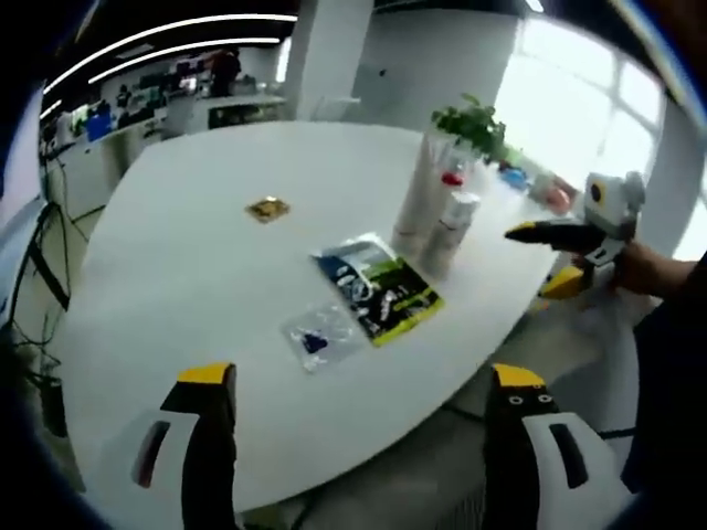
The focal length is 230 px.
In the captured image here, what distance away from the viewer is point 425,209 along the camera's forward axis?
0.315 meters

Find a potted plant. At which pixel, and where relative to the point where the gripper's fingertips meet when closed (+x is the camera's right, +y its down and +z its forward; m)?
(471,120), offset (0.484, -0.665, 0.665)

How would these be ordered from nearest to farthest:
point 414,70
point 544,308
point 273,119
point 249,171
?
point 544,308 < point 249,171 < point 414,70 < point 273,119

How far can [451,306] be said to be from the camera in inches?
11.82

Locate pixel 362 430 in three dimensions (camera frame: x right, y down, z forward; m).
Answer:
(0.003, 0.148, 0.171)

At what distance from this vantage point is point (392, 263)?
0.332 m

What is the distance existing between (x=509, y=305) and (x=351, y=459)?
0.323 m

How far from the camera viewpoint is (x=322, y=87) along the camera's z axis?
2268 millimetres

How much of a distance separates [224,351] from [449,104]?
9.836 ft

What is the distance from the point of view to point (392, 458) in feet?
0.528

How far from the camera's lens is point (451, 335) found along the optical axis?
0.873ft

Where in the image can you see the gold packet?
(267, 208)

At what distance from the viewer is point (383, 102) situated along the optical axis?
278.3 centimetres

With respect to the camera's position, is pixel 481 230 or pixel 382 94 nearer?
pixel 481 230

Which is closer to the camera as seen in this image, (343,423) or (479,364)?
(343,423)

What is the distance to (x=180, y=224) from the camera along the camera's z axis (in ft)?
1.019

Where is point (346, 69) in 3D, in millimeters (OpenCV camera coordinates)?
(-163, -2467, 2216)

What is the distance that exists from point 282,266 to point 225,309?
9.4 centimetres

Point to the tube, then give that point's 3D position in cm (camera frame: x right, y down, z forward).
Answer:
(418, 200), at (7.9, -8.5, 30.2)

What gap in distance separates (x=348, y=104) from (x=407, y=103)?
6.282 ft
